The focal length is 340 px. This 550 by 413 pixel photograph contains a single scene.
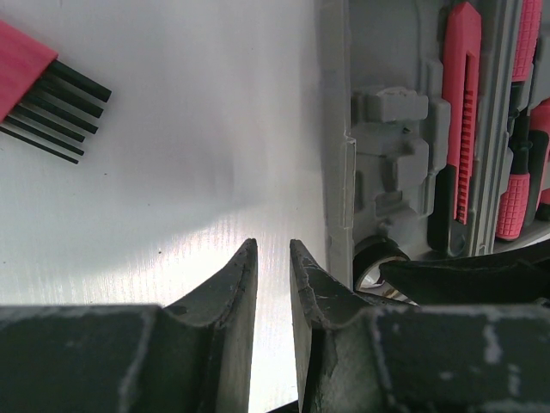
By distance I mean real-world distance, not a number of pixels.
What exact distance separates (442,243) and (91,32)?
236mm

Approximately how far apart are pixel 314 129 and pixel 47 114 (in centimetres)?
11.9

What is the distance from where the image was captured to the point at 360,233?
0.202 metres

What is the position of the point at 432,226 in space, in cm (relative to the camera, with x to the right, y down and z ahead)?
(11.1, 1.4, 23.8)

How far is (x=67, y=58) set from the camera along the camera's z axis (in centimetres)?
12.1

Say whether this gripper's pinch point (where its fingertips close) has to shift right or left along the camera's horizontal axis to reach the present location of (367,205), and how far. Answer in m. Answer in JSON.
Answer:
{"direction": "right", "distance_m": 0.056}

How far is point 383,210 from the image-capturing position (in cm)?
20.9

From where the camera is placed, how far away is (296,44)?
0.531 feet

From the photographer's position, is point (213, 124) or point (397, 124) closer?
point (213, 124)

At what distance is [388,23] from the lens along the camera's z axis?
179 millimetres

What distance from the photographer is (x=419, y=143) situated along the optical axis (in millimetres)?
196

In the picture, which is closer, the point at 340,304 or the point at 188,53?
the point at 340,304

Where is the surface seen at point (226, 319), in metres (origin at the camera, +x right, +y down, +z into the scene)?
(-0.010, 0.022, 0.065)

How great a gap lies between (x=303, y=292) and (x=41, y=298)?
0.117 m

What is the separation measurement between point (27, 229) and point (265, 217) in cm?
10.5

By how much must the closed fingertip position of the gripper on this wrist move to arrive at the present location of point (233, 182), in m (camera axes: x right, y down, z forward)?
(-0.020, -0.030, 0.016)

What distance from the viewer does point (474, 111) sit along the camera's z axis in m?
0.212

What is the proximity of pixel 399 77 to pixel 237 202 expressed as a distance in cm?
11.7

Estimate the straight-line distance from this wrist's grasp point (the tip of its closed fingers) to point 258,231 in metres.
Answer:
0.032

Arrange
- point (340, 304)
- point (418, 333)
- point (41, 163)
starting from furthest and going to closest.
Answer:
point (41, 163) > point (340, 304) > point (418, 333)

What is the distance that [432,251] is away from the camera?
0.249 m

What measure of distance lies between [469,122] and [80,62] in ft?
0.710

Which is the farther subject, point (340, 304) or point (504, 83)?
point (504, 83)

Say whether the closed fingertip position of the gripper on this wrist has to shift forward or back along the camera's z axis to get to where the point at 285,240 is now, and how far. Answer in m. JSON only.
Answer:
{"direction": "forward", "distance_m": 0.041}

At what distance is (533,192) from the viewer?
264mm

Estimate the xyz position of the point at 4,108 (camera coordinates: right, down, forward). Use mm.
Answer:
(-92, -33, 112)

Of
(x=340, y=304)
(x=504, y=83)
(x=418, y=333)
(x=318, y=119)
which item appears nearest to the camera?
(x=418, y=333)
